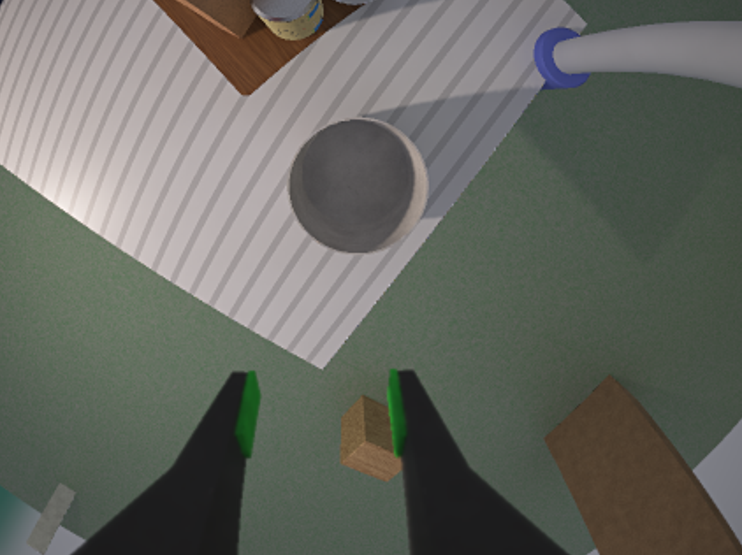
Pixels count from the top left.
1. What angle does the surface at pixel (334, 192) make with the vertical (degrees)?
Roughly 90°.
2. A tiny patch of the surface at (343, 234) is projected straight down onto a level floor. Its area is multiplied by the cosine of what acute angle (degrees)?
Roughly 89°.
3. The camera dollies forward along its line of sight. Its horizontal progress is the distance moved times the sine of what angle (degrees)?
Roughly 23°.
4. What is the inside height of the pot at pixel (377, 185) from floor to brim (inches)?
Roughly 4.6 inches.
